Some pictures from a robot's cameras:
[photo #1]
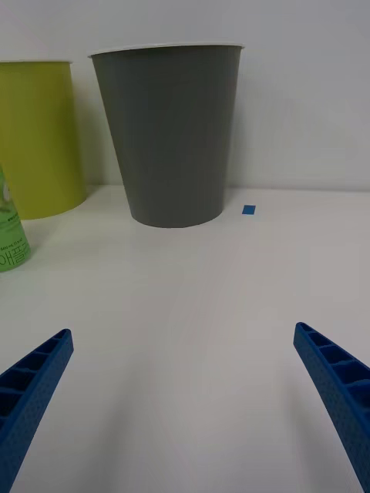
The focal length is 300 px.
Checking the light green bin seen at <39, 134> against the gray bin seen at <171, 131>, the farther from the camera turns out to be the light green bin.
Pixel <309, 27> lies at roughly 44.3 cm from the camera.
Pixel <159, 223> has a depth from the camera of 45.6 cm.
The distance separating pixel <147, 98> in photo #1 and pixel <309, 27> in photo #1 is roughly 28.5 cm.
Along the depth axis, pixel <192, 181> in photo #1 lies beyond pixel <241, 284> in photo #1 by 9.0 cm.
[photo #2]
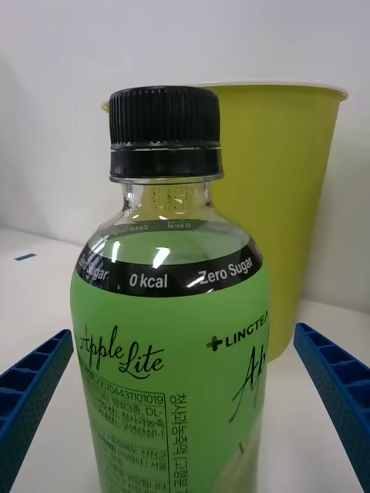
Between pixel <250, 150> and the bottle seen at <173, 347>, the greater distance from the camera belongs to pixel <250, 150>.
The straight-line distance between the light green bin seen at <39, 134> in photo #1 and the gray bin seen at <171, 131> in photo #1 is 21.6 cm.
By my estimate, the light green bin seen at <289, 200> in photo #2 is 21.6 cm from the camera.
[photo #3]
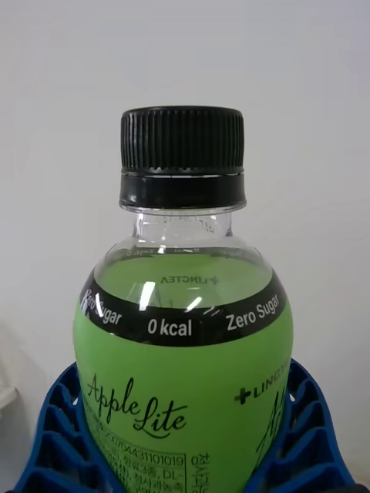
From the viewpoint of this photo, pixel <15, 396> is 68.8 cm away.
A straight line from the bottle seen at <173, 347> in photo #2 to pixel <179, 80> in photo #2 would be 40.7 cm long.
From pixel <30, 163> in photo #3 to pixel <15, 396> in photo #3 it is 57.0 cm.
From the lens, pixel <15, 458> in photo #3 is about 76.4 cm away.
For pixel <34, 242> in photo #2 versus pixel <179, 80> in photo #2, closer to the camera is pixel <179, 80> in photo #2.
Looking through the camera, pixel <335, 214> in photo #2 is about 34.9 cm away.
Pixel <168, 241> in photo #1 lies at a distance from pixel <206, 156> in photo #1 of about 12.7 cm.
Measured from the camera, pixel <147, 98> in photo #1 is 35.6 cm away.
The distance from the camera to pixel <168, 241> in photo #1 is 42.3 cm.
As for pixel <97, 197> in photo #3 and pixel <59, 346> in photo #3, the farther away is pixel <59, 346> in photo #3.
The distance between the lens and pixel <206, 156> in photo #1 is 40.9 cm.
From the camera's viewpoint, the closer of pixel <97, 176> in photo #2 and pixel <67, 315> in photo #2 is pixel <67, 315> in photo #2.
